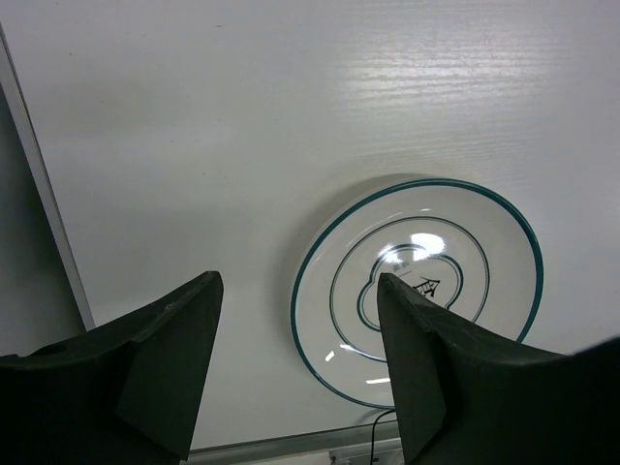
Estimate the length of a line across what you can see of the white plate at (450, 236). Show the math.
Actual size ≈ 19.7 cm
Opposite edges: (296, 344), (528, 225)
Size in the image = √((528 - 296)² + (344 - 225)²) = 261 px
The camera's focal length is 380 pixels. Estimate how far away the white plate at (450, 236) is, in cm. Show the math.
Distance from the camera = focal length × actual size / size in the image = 380 × 19.7 / 261 = 28.7 cm
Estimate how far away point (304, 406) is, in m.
0.33
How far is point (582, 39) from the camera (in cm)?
25.4
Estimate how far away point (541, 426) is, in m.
0.05
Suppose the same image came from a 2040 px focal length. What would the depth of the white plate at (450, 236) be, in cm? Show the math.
Distance from the camera = focal length × actual size / size in the image = 2040 × 19.7 / 261 = 154.0 cm
